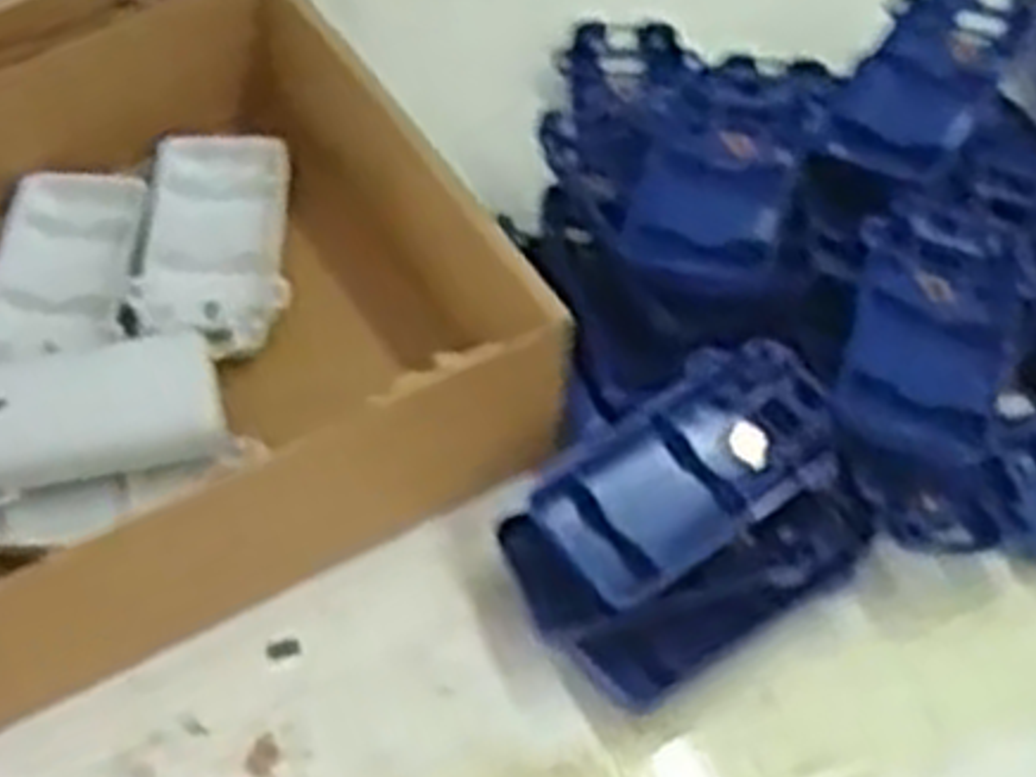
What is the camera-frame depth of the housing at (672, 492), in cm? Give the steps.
Edge pixels: (516, 578), (822, 396)
True size across the line of sight ≈ 10.6 cm
Size in pixels = √((822 - 516)² + (578 - 396)²) = 356 px
Focal length ≈ 1850 px
Depth = focal length × true size / size in pixels = 1850 × 10.6 / 356 = 55.1 cm
